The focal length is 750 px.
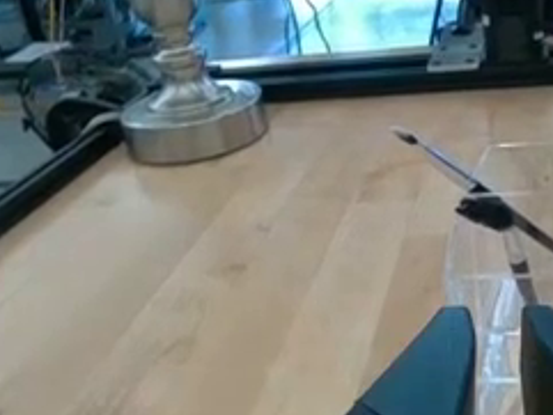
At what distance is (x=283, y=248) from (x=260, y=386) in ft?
0.441

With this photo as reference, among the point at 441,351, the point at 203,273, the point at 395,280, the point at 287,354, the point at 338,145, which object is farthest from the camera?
the point at 338,145

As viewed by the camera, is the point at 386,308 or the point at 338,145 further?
the point at 338,145

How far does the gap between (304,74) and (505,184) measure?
33.2cm

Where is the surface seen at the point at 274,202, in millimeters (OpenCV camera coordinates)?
(1, -3, 544)

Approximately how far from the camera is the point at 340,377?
0.353m

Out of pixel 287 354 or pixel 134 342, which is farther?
pixel 134 342

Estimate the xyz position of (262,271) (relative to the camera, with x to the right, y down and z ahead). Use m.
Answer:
(-0.006, 0.039, 0.460)

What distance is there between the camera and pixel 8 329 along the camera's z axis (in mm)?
460

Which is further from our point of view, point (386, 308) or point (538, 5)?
point (538, 5)

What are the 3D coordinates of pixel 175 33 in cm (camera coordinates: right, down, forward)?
(-8.2, -14.8, 65.3)

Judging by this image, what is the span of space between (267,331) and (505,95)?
0.377 m

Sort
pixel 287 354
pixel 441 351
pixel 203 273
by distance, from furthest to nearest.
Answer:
pixel 203 273 > pixel 287 354 > pixel 441 351

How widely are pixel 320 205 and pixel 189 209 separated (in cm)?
9.9

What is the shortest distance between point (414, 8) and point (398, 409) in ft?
11.480

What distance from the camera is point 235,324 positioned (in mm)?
414

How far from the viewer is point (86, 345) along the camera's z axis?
427 mm

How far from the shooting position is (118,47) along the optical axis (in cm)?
367.5

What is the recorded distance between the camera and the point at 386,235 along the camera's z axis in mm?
468

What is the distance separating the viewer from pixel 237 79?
2.619 ft

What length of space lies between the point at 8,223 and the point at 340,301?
29.8cm

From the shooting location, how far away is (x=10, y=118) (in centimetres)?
384.6

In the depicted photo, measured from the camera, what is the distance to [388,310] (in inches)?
15.48
